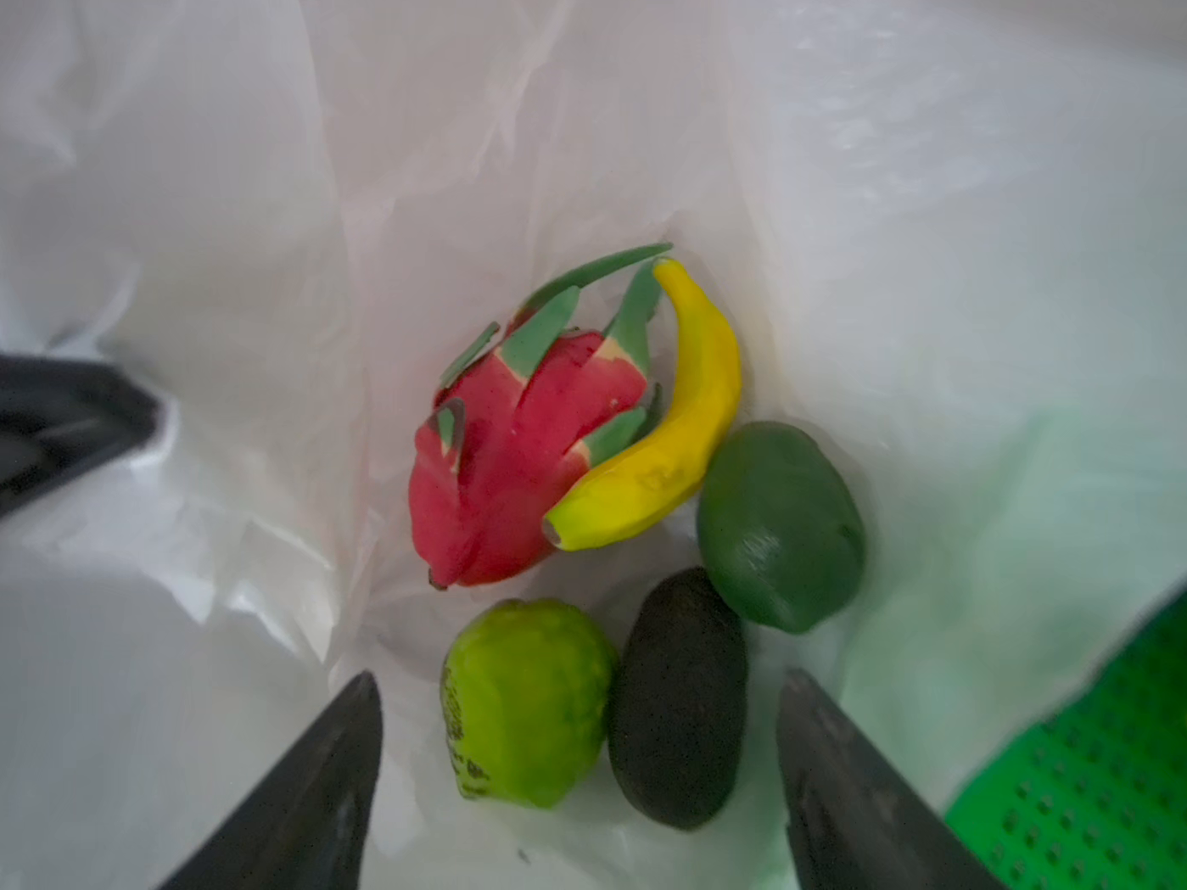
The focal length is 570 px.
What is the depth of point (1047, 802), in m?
0.202
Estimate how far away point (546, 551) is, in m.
0.256
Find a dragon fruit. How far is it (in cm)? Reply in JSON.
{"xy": [509, 472], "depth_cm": 23.8}
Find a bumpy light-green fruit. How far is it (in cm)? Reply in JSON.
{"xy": [526, 701], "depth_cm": 21.5}
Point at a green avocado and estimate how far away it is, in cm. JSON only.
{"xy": [776, 527], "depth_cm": 21.2}
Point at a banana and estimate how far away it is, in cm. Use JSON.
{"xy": [666, 438], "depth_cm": 25.1}
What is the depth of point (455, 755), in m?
0.219
